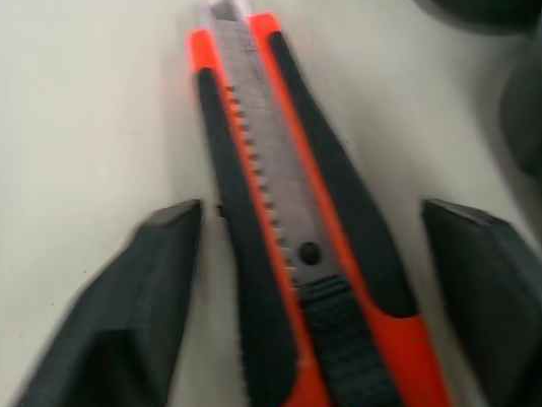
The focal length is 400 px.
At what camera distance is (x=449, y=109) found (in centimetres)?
11.5

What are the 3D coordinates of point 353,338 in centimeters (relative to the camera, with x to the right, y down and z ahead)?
(1.6, 2.7, 7.9)

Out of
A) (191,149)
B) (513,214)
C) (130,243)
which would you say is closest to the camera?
(130,243)

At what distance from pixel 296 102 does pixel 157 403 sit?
0.255 feet

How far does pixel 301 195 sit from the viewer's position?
0.096 m

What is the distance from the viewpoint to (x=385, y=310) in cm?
8.1

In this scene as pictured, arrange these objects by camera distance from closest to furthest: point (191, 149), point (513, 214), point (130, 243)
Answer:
point (130, 243) → point (513, 214) → point (191, 149)

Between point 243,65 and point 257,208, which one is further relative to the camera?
point 243,65

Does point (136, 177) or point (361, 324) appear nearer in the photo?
point (361, 324)

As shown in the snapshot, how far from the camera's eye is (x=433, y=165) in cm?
11.0

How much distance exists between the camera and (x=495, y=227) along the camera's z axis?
0.243ft

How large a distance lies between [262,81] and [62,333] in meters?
0.081

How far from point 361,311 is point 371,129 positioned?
58 mm

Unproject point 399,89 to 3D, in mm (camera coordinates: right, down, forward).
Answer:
(39, -35, 121)

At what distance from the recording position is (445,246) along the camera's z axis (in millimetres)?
90

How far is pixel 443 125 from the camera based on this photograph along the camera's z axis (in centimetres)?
11.4

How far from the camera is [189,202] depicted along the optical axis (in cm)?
10.6

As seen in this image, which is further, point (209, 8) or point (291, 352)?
point (209, 8)

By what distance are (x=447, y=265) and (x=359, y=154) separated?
0.041 m

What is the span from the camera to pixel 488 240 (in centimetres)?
7.2

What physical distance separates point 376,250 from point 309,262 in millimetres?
15

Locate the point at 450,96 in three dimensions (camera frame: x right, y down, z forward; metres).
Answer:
(0.054, -0.032, 0.117)
